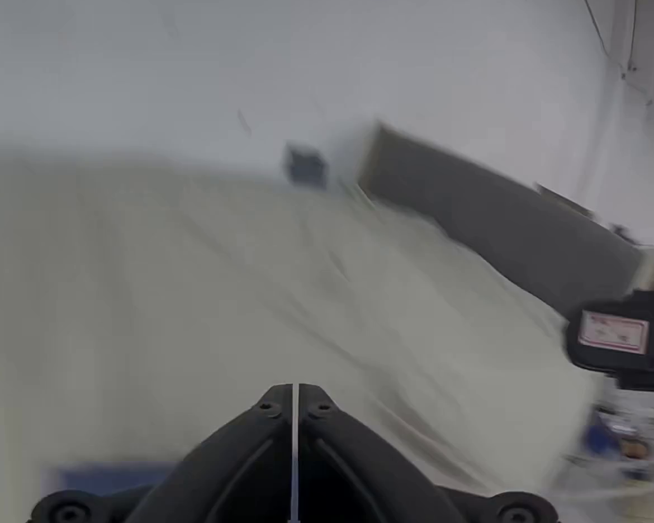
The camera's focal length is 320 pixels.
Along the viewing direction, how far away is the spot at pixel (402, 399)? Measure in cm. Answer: 41.6cm.
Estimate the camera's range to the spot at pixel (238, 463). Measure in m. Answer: 0.061m.
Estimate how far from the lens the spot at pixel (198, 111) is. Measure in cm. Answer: 97.0cm.
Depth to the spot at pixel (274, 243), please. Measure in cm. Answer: 74.2cm.
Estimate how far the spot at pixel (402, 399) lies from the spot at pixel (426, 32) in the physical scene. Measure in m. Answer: 1.658m.
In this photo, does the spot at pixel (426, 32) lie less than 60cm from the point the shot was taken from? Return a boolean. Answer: False
